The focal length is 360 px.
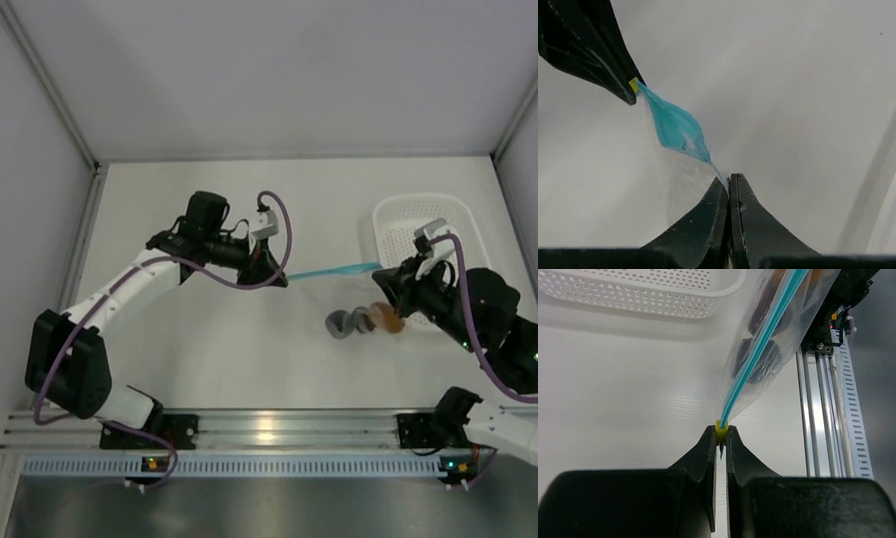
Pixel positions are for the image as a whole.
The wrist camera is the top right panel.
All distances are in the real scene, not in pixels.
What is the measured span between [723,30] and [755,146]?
0.215 meters

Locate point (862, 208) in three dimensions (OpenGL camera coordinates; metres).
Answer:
(0.171, -0.087, -0.414)

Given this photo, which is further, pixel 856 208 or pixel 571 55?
pixel 856 208

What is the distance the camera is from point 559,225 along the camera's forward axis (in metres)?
0.480

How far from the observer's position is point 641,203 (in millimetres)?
471

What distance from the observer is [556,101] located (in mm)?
576

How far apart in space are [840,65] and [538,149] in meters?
0.456

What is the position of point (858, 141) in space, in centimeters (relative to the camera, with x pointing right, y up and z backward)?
(18.2, -0.9, -45.1)

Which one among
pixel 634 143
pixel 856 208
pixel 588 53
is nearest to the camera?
pixel 588 53

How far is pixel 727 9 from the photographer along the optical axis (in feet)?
1.963

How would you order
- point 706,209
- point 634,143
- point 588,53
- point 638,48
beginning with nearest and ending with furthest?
point 706,209 < point 588,53 < point 634,143 < point 638,48

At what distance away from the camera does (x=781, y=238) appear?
0.082 metres

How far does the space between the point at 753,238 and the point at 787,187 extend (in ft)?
1.219

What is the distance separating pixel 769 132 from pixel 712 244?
0.410 m

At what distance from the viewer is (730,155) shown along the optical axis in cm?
47.7

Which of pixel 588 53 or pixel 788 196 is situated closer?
pixel 588 53

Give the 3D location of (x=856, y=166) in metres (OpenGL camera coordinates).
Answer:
(0.174, -0.039, -0.437)

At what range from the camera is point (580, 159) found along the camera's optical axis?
519 millimetres

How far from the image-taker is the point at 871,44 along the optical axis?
20.24 inches

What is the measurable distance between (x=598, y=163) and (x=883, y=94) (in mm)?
402

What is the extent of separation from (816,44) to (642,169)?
311 mm

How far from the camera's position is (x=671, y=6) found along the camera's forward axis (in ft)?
2.054
